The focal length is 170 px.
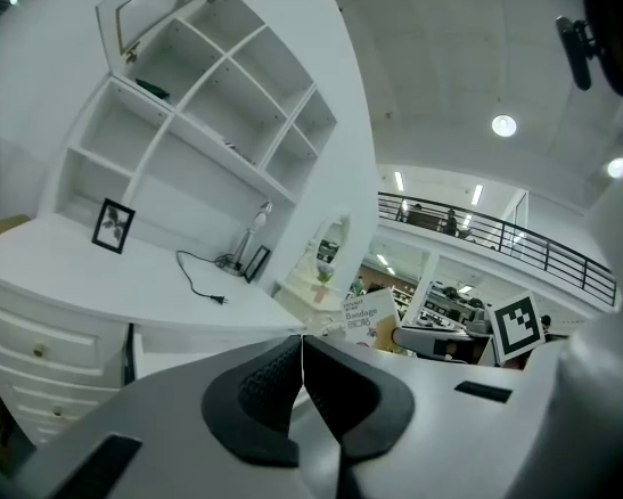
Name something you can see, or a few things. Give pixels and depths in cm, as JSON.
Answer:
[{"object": "box", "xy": [365, 316], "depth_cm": 24.0}]

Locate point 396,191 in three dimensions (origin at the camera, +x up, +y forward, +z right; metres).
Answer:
(1.830, 5.082, 2.736)

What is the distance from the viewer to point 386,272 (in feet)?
15.737

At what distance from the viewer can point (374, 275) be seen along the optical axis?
496.0cm

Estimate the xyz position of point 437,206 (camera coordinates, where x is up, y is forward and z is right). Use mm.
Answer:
(1116, 3934, 3323)

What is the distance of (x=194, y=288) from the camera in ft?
1.601

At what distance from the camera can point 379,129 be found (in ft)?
13.565

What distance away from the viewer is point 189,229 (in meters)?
0.760

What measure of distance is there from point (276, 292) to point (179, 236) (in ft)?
2.796

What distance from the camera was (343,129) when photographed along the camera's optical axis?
132.1cm

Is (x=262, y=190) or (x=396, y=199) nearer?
(x=262, y=190)

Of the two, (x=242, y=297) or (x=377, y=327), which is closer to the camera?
(x=377, y=327)

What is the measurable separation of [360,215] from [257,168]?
158.2 cm

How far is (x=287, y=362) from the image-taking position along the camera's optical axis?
86 millimetres

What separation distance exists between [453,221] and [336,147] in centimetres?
385.4

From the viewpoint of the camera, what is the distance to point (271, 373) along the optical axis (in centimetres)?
7.1

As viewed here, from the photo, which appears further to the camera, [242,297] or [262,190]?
[262,190]

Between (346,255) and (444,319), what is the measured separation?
2939mm
